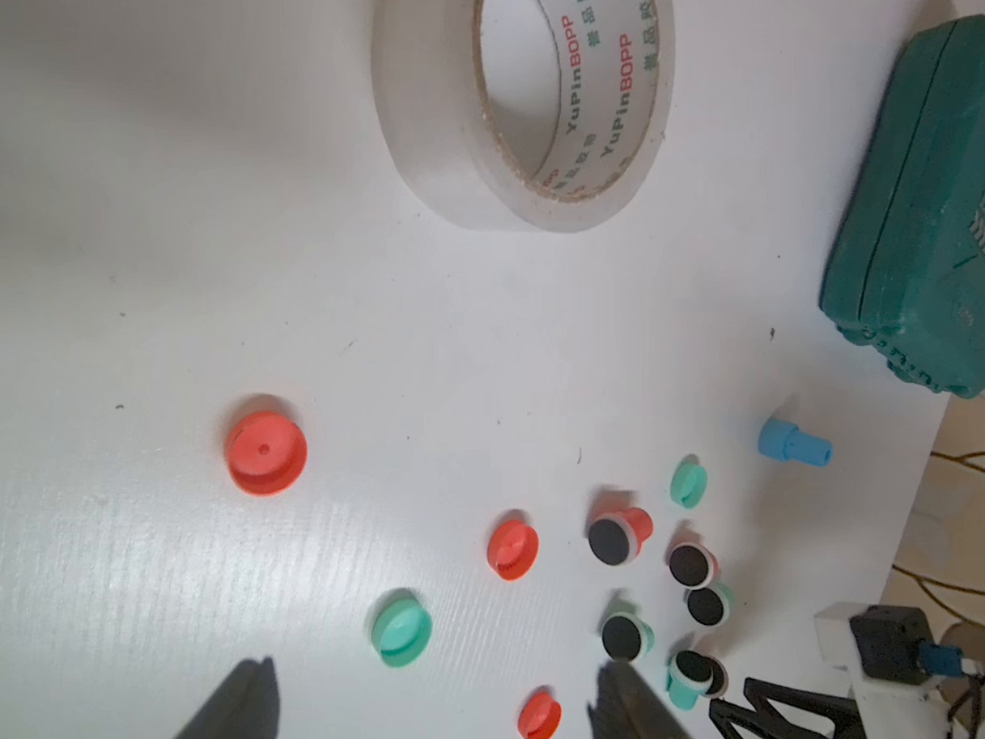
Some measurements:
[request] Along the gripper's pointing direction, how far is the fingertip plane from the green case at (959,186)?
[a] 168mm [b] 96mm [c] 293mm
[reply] c
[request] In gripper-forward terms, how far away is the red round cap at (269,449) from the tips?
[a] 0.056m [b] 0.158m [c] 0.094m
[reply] c
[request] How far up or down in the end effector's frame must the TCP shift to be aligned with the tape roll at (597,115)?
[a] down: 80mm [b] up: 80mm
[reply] b
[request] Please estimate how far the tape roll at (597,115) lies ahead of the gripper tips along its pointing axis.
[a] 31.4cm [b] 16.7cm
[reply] b
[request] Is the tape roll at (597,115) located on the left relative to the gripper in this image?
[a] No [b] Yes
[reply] a
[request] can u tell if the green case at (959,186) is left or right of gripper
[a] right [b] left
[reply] a
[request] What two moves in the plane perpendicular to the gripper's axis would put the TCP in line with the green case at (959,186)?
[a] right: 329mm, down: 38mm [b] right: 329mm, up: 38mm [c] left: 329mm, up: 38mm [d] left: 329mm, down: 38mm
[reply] b
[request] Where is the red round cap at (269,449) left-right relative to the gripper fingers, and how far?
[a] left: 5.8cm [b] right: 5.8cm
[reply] a
